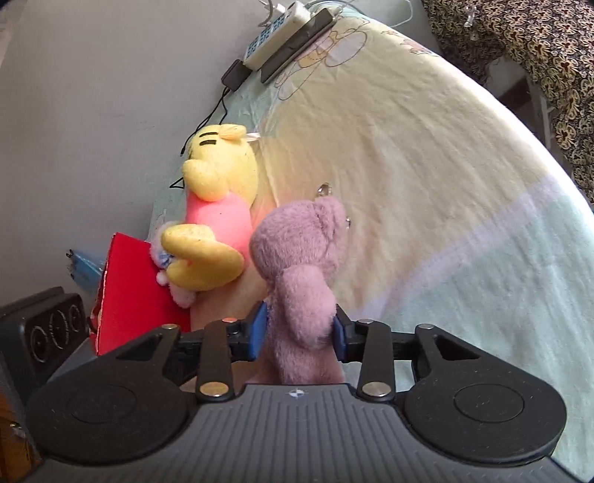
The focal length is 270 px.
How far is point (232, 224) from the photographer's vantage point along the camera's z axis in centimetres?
23.3

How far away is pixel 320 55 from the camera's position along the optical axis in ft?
1.01

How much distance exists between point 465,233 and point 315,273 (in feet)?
0.28

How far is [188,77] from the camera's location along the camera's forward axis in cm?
53.2

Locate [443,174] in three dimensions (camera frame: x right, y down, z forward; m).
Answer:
(0.089, -0.041, 0.150)

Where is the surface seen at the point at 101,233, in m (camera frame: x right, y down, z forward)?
(-0.737, -0.026, 0.853)

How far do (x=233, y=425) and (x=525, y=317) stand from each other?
0.13 meters

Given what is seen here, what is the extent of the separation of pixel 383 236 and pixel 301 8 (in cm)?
45.6

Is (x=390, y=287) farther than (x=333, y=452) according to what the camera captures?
Yes

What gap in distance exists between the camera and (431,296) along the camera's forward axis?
0.14 m

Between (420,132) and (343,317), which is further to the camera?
(420,132)

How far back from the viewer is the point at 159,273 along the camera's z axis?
353mm

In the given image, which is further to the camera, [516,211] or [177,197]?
[177,197]

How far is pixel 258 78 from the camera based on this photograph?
1.493ft

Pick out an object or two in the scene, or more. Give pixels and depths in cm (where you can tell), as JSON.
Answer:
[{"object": "pink bear", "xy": [301, 290], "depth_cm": 12.1}, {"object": "bed sheet", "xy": [427, 156], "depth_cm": 16.1}, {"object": "red box", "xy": [130, 286], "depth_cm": 31.8}, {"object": "small pale plush", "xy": [163, 256]}]

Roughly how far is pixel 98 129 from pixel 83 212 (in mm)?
353

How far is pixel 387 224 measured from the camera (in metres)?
0.17

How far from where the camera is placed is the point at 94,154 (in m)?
0.61
